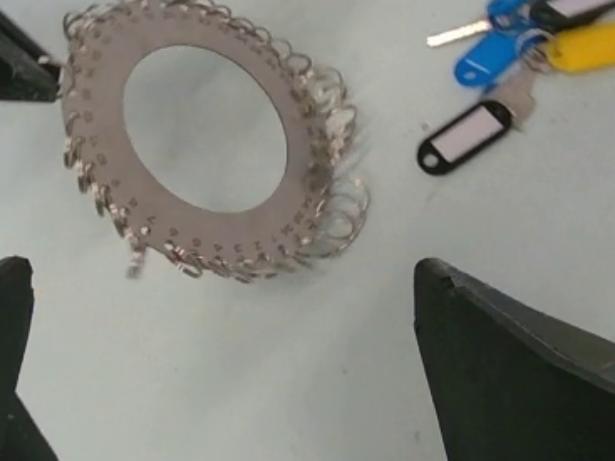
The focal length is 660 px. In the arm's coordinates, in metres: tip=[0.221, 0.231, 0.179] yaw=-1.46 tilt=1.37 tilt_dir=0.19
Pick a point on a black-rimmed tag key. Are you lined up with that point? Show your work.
Black-rimmed tag key: pixel (570, 9)
Where the gripper would land if it went straight down: (363, 393)
Offset right in the image ≈ 0.118 m
Offset up in the image ≈ 0.165 m
Image right, in the arm's axes = (cos(yaw), sin(yaw)) = (cos(-1.46), sin(-1.46)) = (0.111, -0.994)
Image up, in the arm's axes = (-sin(yaw), cos(yaw)) = (0.994, 0.111)
Move = offset right × image right + offset up × image up = 0.118 × (0.111, -0.994) + 0.165 × (0.994, 0.111) = (0.177, -0.099) m
Target = tip + move = (0.221, 0.231) + (0.177, -0.099) = (0.398, 0.132) m
Length of the move = √(0.177² + (-0.099)²) = 0.203 m
Lined up (within 0.02 m)? 0.203 ≥ 0.02, so no
